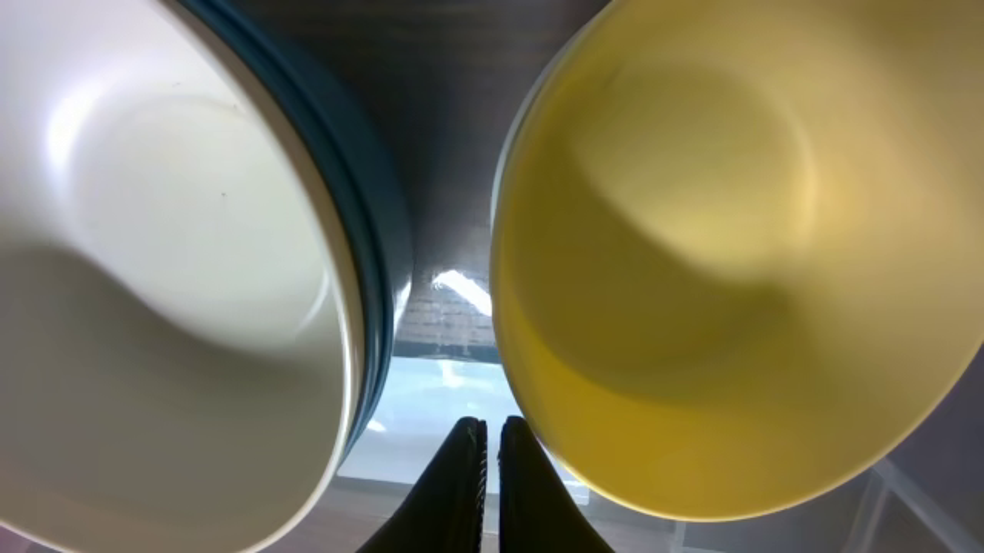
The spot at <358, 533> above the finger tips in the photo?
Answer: No.
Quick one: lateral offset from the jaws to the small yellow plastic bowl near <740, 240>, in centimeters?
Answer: For the small yellow plastic bowl near <740, 240>: 7.7 centimeters right.
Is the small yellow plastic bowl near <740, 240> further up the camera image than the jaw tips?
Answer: Yes.
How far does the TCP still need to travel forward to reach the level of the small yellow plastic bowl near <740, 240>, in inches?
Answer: 2.8 inches in the pointing direction.
